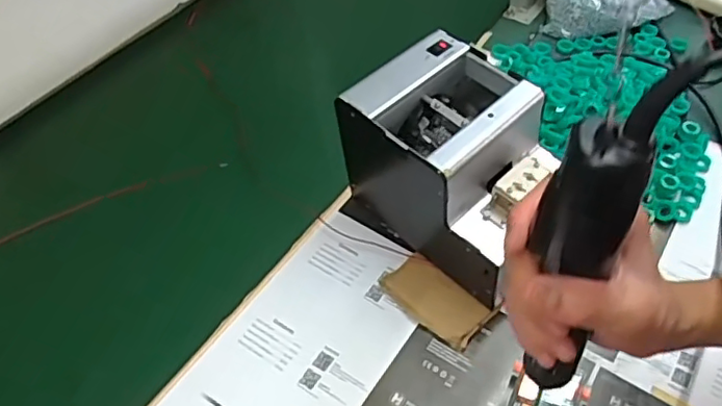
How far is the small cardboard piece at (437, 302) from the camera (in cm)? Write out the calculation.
Endpoints: (387, 272), (473, 336)
Real size ~ 9.6 cm
Size in pixels = sqrt((473 - 387)**2 + (336 - 272)**2) = 107 px
Focal length ~ 620 px
Depth = focal length * real size / size in pixels = 620 * 9.6 / 107 = 55.6 cm
